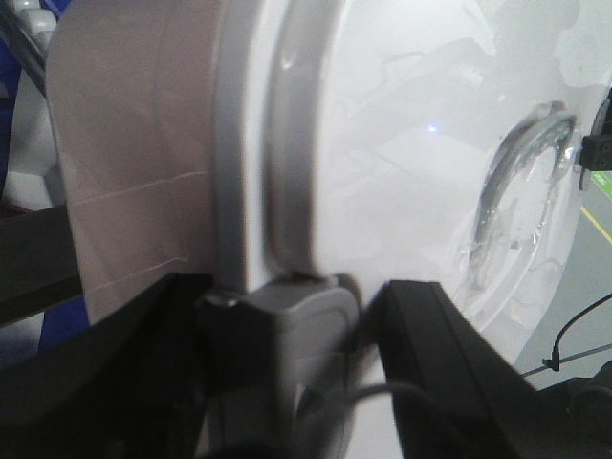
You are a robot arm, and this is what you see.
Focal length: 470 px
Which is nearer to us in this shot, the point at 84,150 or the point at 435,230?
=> The point at 84,150.
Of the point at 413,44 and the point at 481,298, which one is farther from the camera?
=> The point at 481,298.
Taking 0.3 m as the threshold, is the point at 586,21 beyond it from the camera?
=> No.
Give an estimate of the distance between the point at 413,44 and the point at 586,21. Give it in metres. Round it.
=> 0.12 m.
